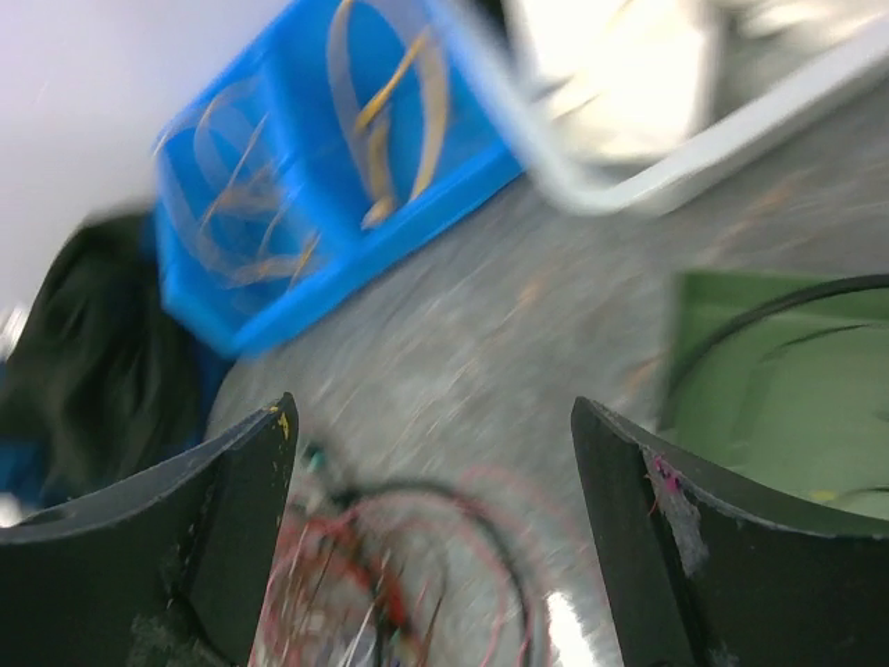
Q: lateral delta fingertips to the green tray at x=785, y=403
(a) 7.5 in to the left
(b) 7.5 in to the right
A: b
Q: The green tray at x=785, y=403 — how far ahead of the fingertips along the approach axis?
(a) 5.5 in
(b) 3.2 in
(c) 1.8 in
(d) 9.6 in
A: b
